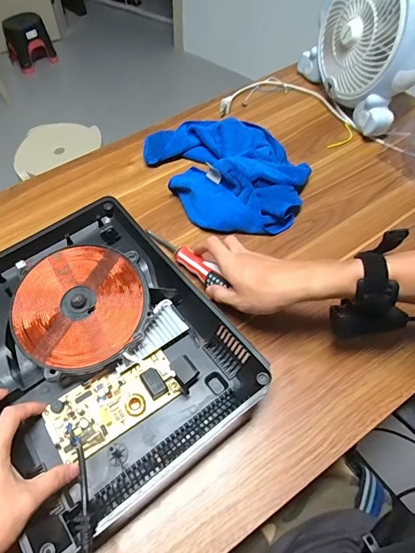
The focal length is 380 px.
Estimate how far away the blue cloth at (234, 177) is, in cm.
60.4
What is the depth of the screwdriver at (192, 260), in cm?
51.3
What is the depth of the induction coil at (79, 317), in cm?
43.5
